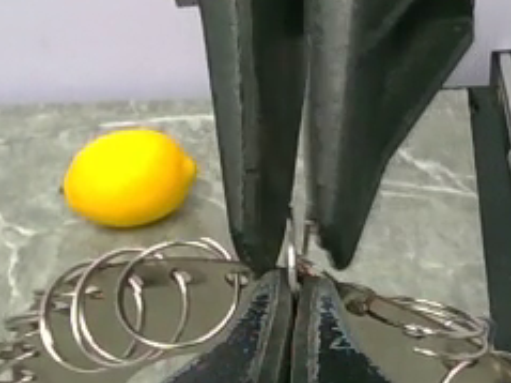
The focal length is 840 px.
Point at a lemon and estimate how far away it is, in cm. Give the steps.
Position in the image: (131, 178)
Endpoints: (65, 177), (193, 177)
Size in the image = 193 - 65 = 128 px
Actual size ≈ 8.7 cm
Depth = focal length * actual size / size in the image = 840 * 8.7 / 128 = 57.1 cm
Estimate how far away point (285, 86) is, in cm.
15.6
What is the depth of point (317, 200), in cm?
13.5
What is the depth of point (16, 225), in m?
0.60
